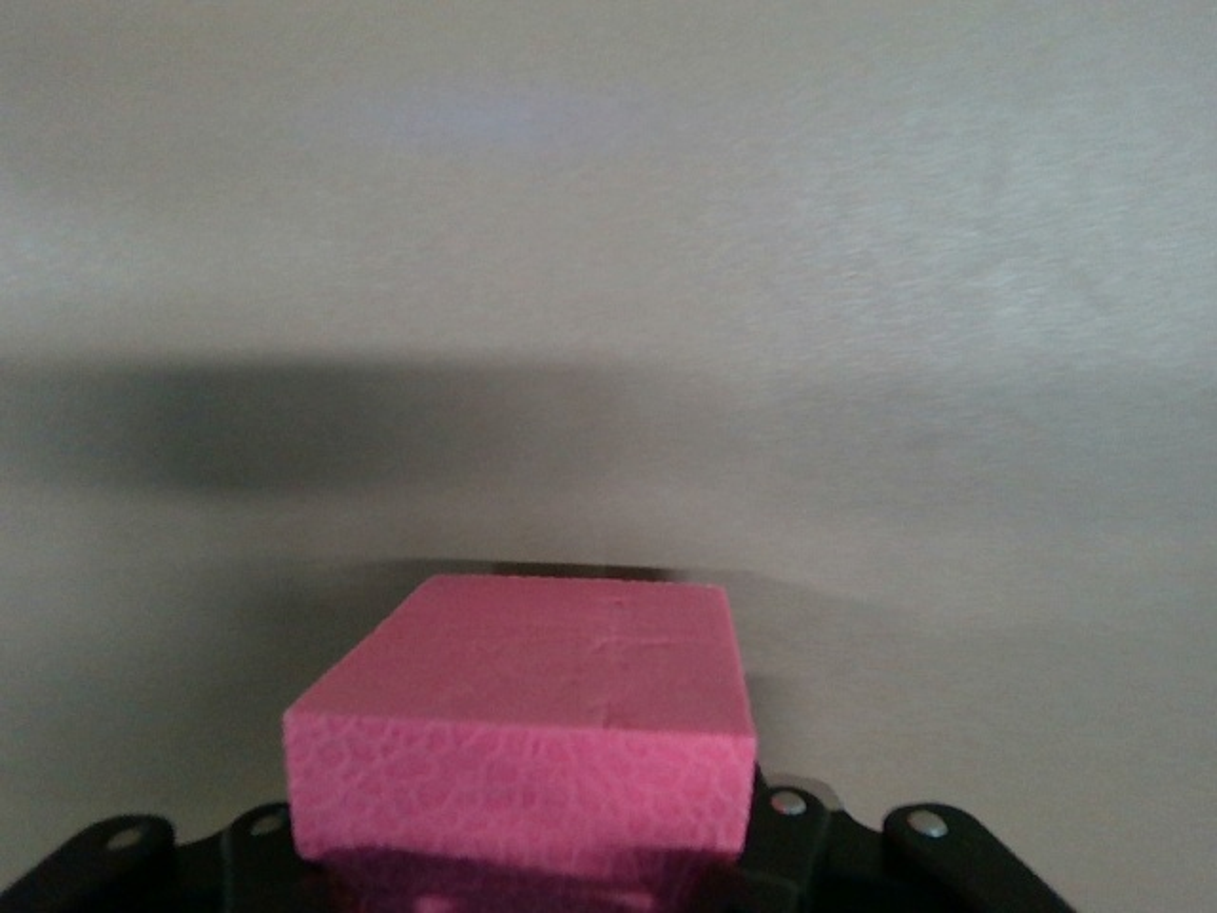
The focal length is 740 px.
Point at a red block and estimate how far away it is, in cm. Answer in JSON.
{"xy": [535, 742], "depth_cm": 8.9}
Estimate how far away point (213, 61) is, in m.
0.155
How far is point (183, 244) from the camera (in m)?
0.162
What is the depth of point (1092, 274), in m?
0.149
